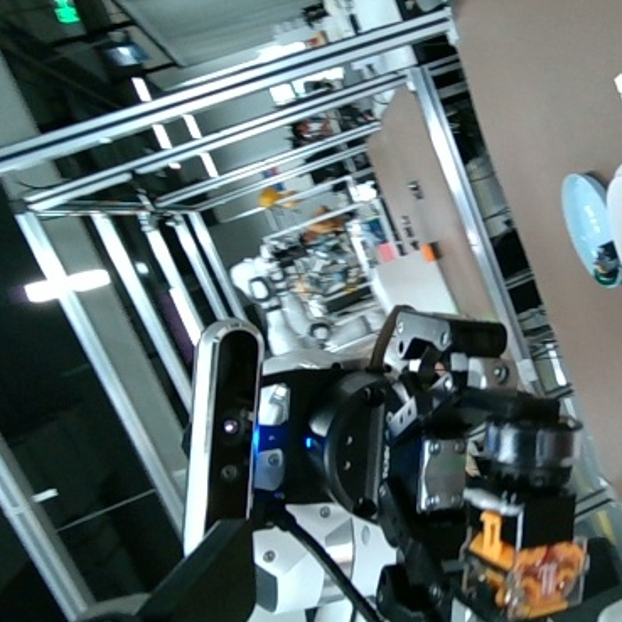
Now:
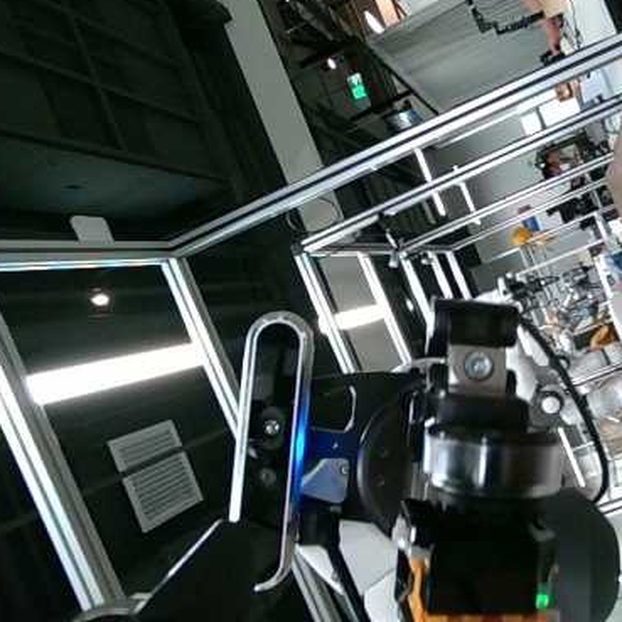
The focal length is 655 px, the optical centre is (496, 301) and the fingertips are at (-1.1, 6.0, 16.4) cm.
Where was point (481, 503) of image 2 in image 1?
[539, 471]
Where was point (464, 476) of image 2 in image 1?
[528, 454]
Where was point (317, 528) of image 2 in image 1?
[266, 514]
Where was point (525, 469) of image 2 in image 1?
[561, 446]
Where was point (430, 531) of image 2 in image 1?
[517, 495]
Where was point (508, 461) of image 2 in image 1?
[548, 441]
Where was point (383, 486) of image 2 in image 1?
[348, 469]
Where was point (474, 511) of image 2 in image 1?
[537, 478]
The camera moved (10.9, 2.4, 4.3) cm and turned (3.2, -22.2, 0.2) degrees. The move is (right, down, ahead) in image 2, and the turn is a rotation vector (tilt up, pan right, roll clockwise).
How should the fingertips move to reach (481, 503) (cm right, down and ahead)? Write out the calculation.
Match in image 1: (539, 471)
Lens distortion: small
With the camera's turn undone = (539, 471) rotated by (-3.2, 22.2, -0.2) degrees = (819, 532)
Disparity in x = 819 − 481 = 338 px
Pixels from centre = 819 − 496 = 323 px
Depth = (focal length × move right − pixels from centre × move ahead) ÷ disparity = (655 × 10.9 − 323 × 4.3) ÷ 338 = (7139.5 − 1388.9) ÷ 338 = 5750.6 ÷ 338 = 17.0 cm
Right of the camera = (x − centre x) × depth ÷ focal length = (481 − 496) × 17.0 ÷ 655 = -0.4 cm
Down from the camera = (y − centre y) × depth ÷ focal length = (503 − 301) × 17.0 ÷ 655 = 5.2 cm
From the fingertips = (right, down, depth) − fingertips = (-0.4, 5.2, 17.0) − (-1.1, 6.0, 16.4) = (0.7, -0.8, 0.6) cm
Between the fingers? maybe
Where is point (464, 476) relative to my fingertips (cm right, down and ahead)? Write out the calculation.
Match in image 1: (528, 454)
Lens distortion: small
With the camera's turn undone = (528, 454) rotated by (-3.2, 22.2, -0.2) degrees = (805, 511)
Disparity in x = 805 − 464 = 341 px
Pixels from centre = 805 − 496 = 309 px
Depth = (focal length × move right − pixels from centre × move ahead) ÷ disparity = (655 × 10.9 − 309 × 4.3) ÷ 341 = (7139.5 − 1328.7) ÷ 341 = 5810.8 ÷ 341 = 17.0 cm
Right of the camera = (x − centre x) × depth ÷ focal length = (464 − 496) × 17.0 ÷ 655 = -0.8 cm
Down from the camera = (y − centre y) × depth ÷ focal length = (476 − 301) × 17.0 ÷ 655 = 4.5 cm
From the fingertips = (right, down, depth) − fingertips = (-0.8, 4.5, 17.0) − (-1.1, 6.0, 16.4) = (0.3, -1.5, 0.6) cm
Between the fingers? maybe
